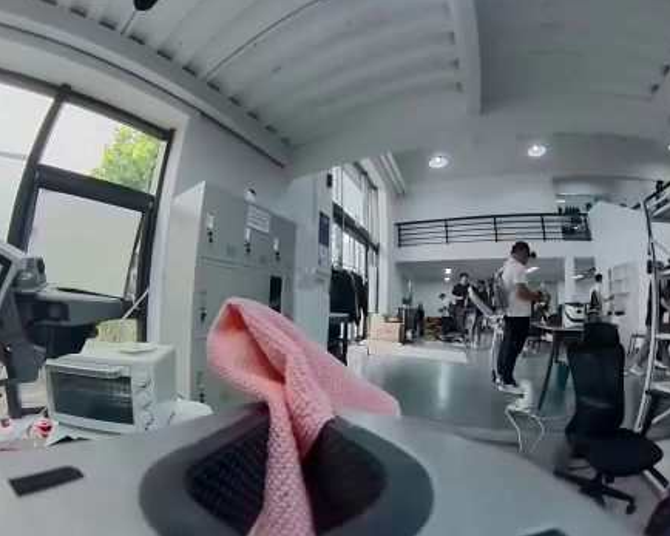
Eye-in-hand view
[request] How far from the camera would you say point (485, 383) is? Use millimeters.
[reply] The depth is 2370 mm.
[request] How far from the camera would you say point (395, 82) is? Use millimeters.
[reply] The depth is 1634 mm.
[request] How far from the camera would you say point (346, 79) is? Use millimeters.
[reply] The depth is 1603 mm.
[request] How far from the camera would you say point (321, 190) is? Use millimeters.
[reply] The depth is 3291 mm.
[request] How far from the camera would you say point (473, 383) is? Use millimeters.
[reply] The depth is 2420 mm.
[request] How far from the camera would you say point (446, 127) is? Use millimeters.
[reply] The depth is 1760 mm.
